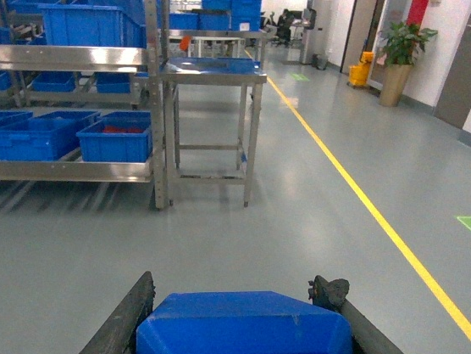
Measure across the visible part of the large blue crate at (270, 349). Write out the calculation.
Real size ≈ 4.3 cm
Opposite edges: (136, 349), (351, 349)
Size in the image = 351 - 136 = 215 px
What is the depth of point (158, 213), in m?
2.095
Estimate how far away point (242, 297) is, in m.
0.084
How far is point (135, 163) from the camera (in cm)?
179.9
